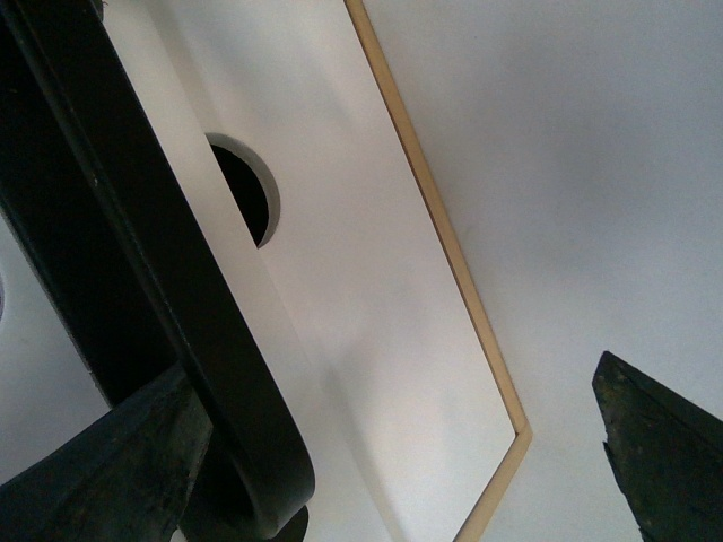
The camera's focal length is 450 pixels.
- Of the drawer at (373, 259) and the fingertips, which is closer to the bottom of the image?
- the fingertips
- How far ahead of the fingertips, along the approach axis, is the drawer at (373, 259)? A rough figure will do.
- 8 centimeters
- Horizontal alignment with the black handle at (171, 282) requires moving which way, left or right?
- left
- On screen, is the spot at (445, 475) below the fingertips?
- yes
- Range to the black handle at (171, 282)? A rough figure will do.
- 8 centimeters
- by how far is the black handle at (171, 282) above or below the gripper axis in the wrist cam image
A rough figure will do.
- up by 3 centimeters
